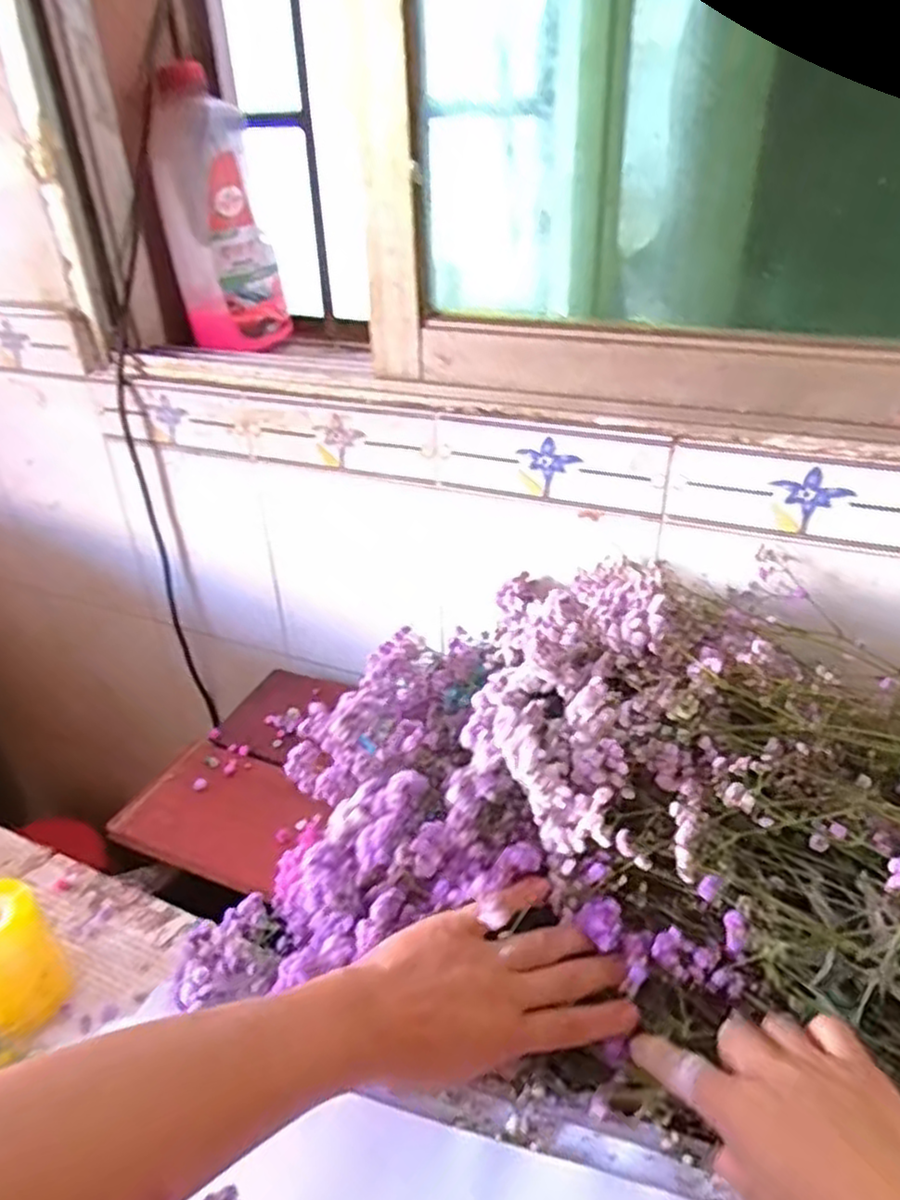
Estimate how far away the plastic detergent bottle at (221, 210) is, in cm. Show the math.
Opposite edges: (173, 60), (247, 353)
True span ≈ 33.0 cm
Apparent span = √((247 − 173)² + (353 − 60)²) = 302 px
Focal length ≈ 740 px
Distance from the camera = focal length × true span ÷ apparent span = 740 × 33.0 ÷ 302 = 80.9 cm
